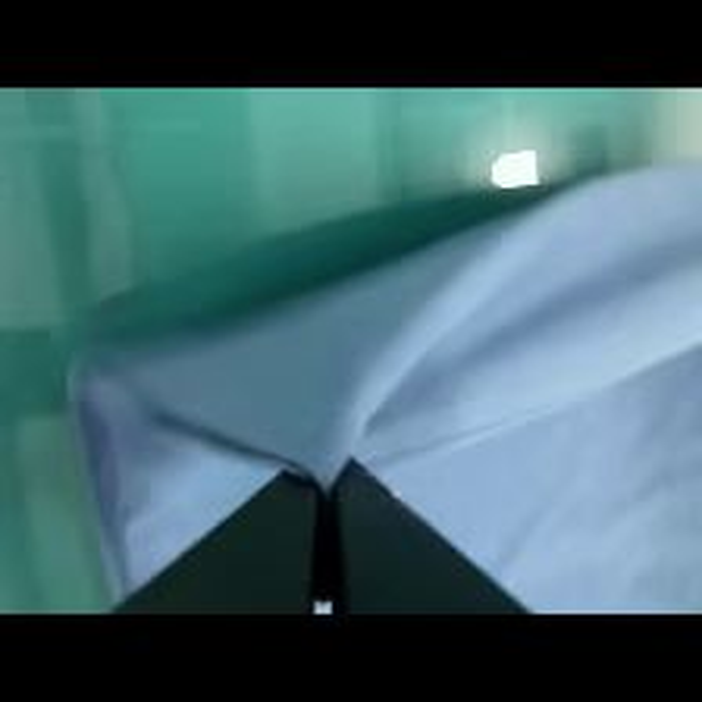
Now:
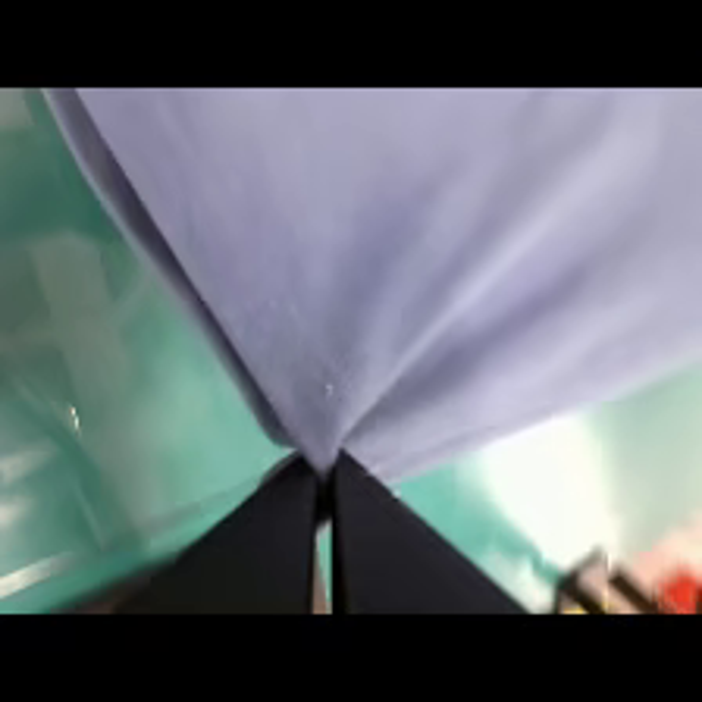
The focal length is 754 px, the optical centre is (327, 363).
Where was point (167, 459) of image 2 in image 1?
out of view
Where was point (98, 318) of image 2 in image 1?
out of view
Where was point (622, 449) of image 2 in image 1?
out of view
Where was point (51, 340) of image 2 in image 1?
out of view
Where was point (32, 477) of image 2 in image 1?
out of view
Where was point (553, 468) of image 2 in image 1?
out of view
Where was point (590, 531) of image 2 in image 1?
out of view
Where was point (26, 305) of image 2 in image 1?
out of view
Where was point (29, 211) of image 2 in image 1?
out of view
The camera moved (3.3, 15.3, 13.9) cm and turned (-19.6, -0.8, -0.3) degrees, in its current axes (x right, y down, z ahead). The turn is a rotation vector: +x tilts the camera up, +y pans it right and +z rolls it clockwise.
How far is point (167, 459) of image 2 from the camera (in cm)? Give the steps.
Same point in image 1: out of view, so can't triangulate
Depth ≈ 32.2 cm
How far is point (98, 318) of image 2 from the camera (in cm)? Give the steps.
Same point in image 1: out of view, so can't triangulate
Depth ≈ 28.9 cm
